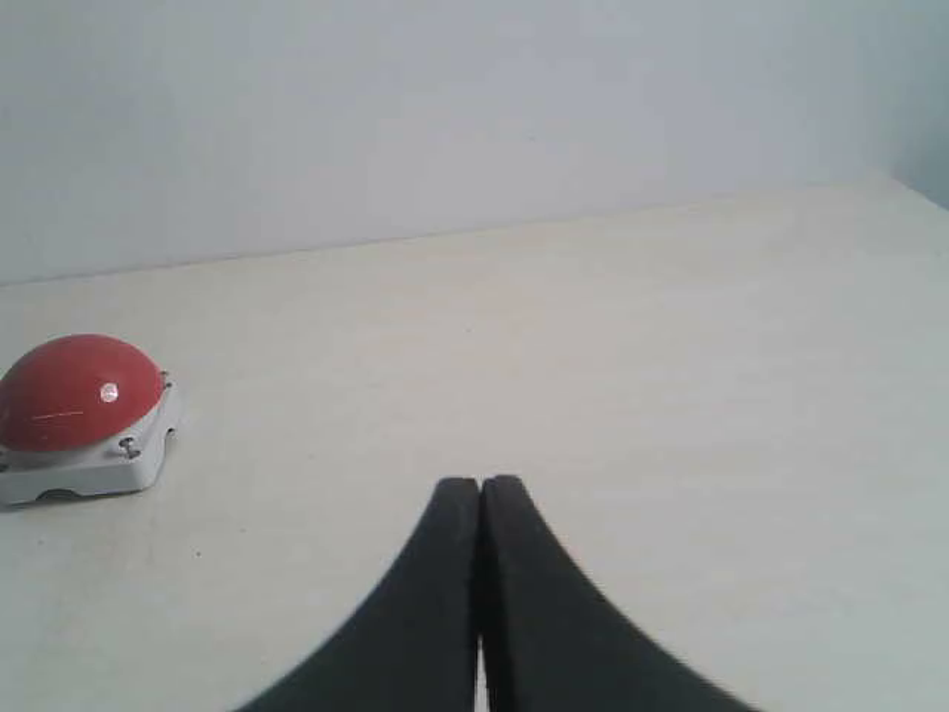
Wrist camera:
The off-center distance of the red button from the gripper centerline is 21.1 centimeters to the left.
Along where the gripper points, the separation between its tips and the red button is 26.2 centimeters.
